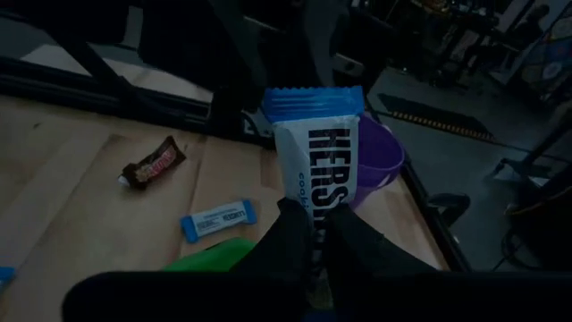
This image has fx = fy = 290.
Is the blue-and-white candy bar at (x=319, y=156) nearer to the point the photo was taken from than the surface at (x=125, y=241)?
yes
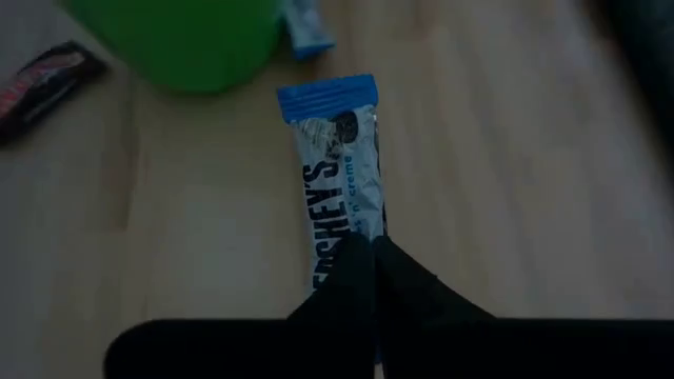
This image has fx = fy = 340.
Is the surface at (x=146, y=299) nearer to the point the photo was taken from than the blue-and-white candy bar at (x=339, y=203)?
no
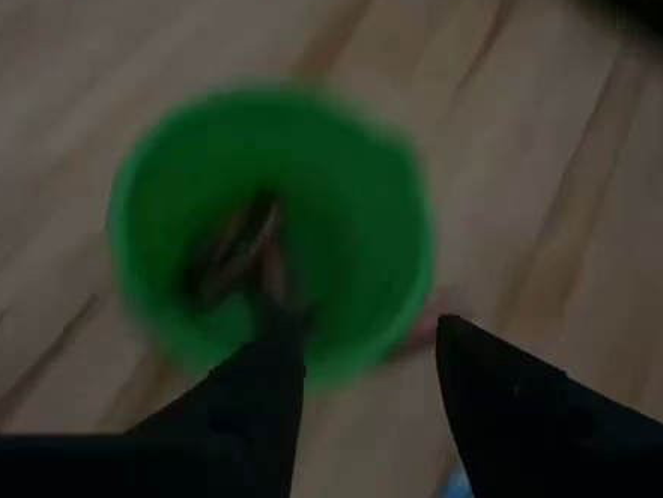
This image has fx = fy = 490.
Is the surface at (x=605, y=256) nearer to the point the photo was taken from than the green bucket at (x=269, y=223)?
no
